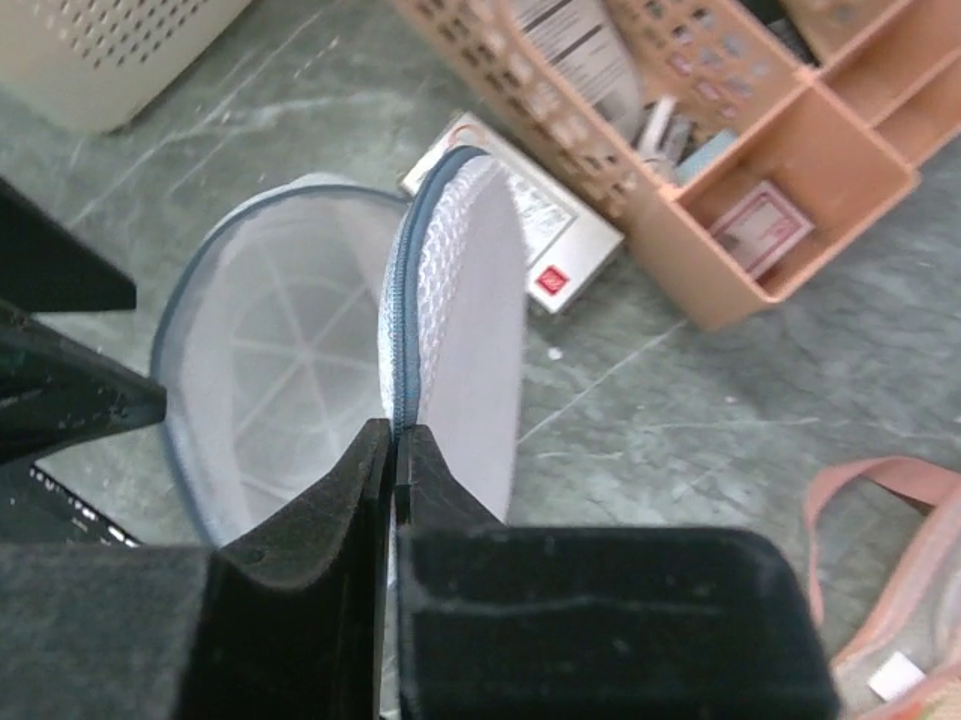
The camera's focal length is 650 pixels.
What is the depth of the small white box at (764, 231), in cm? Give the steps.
Real size ≈ 3.6 cm
Opposite edges: (738, 202), (784, 253)
Size in the image = √((784 − 738)² + (253 − 202)²) = 69 px
Depth = focal length × real size / size in the image = 650 × 3.6 / 69 = 33.9 cm
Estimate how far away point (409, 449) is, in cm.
12.0
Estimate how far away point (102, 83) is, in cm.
37.2
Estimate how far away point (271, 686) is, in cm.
4.6
